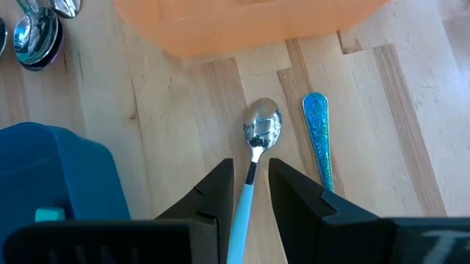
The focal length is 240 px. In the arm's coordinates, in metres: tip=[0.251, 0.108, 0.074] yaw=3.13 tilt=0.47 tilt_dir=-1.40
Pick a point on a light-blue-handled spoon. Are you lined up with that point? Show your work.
Light-blue-handled spoon: pixel (261, 128)
Going straight down, the gripper lands at: (257, 164)
Error right in the image ~ 0.004 m
Error up in the image ~ 0.028 m
Image right, in the arm's axes = (cos(yaw), sin(yaw)) = (cos(3.13), sin(3.13)) = (-1.000, 0.012)
Image up, in the arm's axes = (-sin(yaw), cos(yaw)) = (-0.012, -1.000)
Move = error right * image right + error up * image up = 0.004 * (-1.000, 0.012) + 0.028 * (-0.012, -1.000) = (-0.004, -0.028) m
New position = tip + move = (0.251, 0.108) + (-0.004, -0.028) = (0.247, 0.080) m
Length of the move = sqrt((-0.004)**2 + (-0.028)**2) = 0.028 m
Lined up (within 0.02 m)? 0.028 >= 0.02, so no
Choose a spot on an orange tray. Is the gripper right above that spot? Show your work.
Orange tray: pixel (242, 26)
Going straight down, the gripper lands at: (257, 164)
Error right in the image ~ -0.009 m
Error up in the image ~ 0.091 m
Image right, in the arm's axes = (cos(yaw), sin(yaw)) = (cos(3.13), sin(3.13)) = (-1.000, 0.012)
Image up, in the arm's axes = (-sin(yaw), cos(yaw)) = (-0.012, -1.000)
Move = error right * image right + error up * image up = -0.009 * (-1.000, 0.012) + 0.091 * (-0.012, -1.000) = (0.008, -0.091) m
New position = tip + move = (0.251, 0.108) + (0.008, -0.091) = (0.259, 0.017) m
Length of the move = sqrt(0.008**2 + (-0.091)**2) = 0.091 m
Lined up (within 0.02 m)? 0.091 >= 0.02, so no
